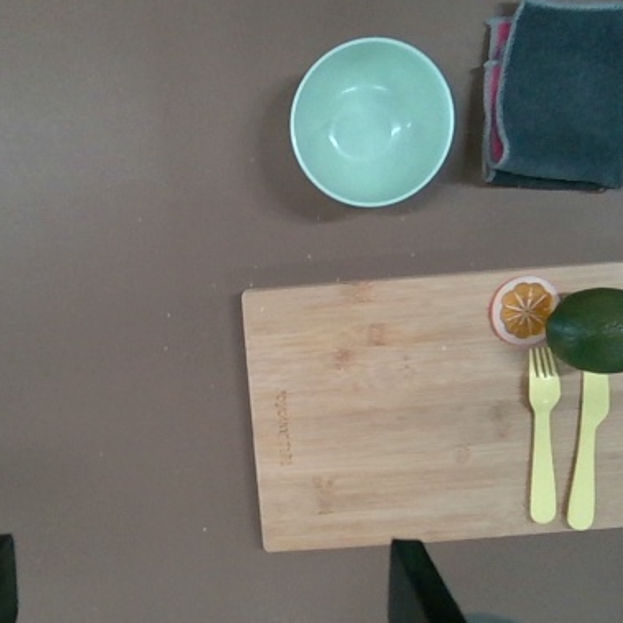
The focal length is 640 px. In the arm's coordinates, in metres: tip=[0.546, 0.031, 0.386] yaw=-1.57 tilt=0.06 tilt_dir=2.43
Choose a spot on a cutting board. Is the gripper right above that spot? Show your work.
Cutting board: pixel (390, 415)
Going straight down, the gripper lands at: (250, 322)
Error right in the picture: about 0.120 m
Error up in the picture: about -0.083 m
Picture right, in the arm's axes = (cos(yaw), sin(yaw)) = (cos(-1.57), sin(-1.57)) = (0.001, -1.000)
Picture up, in the arm's axes = (-sin(yaw), cos(yaw)) = (1.000, 0.001)
Move = error right * picture right + error up * picture up = 0.120 * (0.001, -1.000) + (-0.083) * (1.000, 0.001) = (-0.083, -0.120) m
New position = tip + move = (0.546, 0.031) + (-0.083, -0.120) = (0.463, -0.089) m
Distance to move = sqrt((-0.083)^2 + (-0.120)^2) = 0.146 m
Lined up (within 0.02 m)? 0.146 >= 0.02, so no
